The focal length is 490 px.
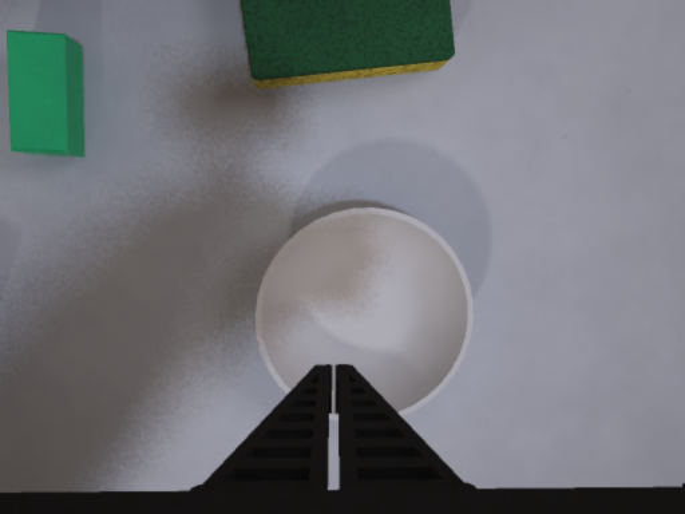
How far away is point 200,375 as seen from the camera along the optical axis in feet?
0.90

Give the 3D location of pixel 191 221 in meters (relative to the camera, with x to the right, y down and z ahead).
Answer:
(-0.081, -0.019, 0.265)

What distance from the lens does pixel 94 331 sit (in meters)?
0.27

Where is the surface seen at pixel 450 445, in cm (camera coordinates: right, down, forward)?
(6.4, 11.2, 29.4)

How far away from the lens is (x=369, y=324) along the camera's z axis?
27.7cm

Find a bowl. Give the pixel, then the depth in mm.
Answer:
(367, 305), 276 mm

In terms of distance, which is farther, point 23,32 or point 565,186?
point 565,186

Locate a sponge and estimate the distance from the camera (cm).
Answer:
(344, 39), 23.9 cm

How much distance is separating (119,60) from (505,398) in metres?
0.28

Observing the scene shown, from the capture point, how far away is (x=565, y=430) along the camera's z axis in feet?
0.99

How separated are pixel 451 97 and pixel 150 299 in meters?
0.20

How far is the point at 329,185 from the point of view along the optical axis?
0.887 feet

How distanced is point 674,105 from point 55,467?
1.336 ft

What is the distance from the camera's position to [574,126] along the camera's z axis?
28.1 centimetres

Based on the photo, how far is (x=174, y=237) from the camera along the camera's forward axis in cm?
26.5

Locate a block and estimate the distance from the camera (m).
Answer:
(46, 94), 0.230 m

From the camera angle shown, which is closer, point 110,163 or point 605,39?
point 110,163

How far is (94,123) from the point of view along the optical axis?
25.4 centimetres

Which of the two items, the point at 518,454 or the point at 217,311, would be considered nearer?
the point at 217,311

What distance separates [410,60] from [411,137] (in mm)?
42
